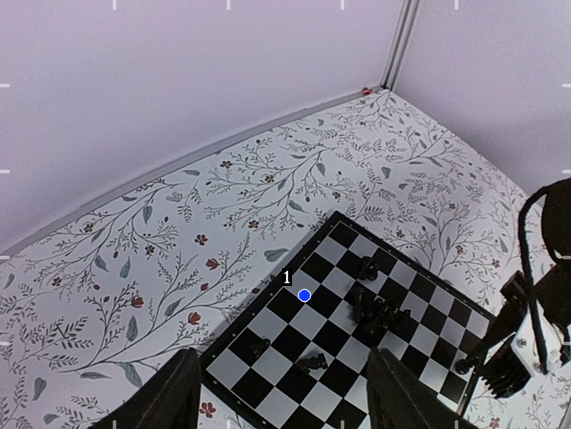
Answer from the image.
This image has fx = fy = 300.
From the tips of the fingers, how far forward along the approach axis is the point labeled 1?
roughly 20.2 cm

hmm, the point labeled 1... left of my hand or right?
right

